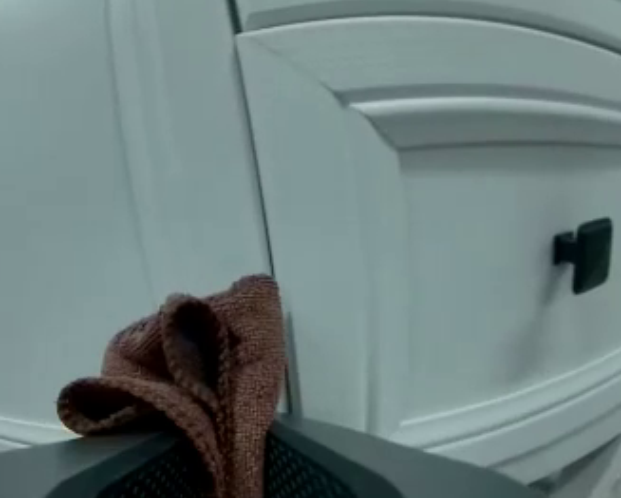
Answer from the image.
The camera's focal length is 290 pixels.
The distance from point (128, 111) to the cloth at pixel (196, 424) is 113 millimetres.
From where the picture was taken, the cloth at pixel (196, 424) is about 69 millimetres away.
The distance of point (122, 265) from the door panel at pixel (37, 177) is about 58 millimetres.
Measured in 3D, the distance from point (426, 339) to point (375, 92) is 96 millimetres.
